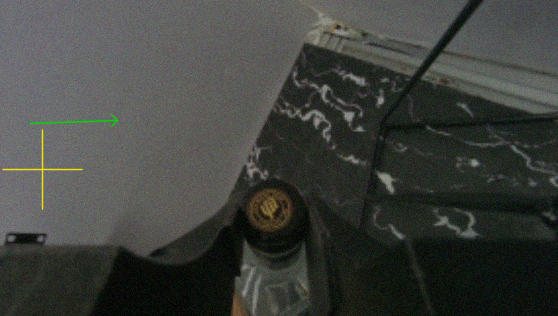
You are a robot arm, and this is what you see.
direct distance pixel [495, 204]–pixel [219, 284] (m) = 0.24
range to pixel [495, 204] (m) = 0.22
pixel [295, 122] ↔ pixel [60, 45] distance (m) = 0.35
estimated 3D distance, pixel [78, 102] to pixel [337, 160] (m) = 0.39
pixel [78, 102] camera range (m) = 0.43
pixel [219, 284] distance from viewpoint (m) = 0.08
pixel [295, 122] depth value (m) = 0.47
